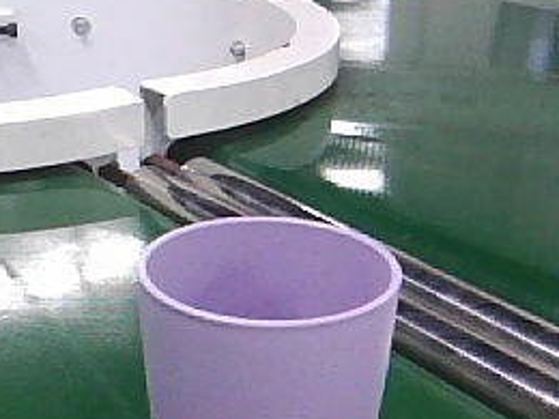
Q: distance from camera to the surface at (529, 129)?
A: Around 80.3cm.
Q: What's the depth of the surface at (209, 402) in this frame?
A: Around 29.1cm.
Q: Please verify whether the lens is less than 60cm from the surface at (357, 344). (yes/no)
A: Yes.
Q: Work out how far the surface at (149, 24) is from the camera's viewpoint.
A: Around 116.4cm.
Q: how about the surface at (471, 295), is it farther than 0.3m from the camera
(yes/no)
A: Yes.
